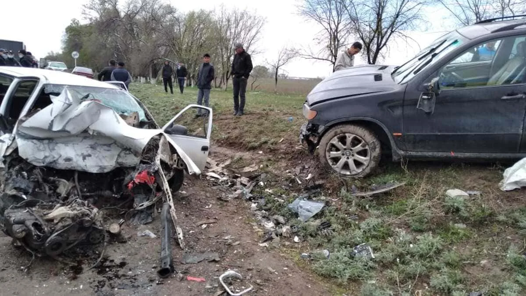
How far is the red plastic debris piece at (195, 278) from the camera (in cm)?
353.1
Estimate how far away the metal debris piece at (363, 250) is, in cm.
405.9
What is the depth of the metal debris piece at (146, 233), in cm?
430.5
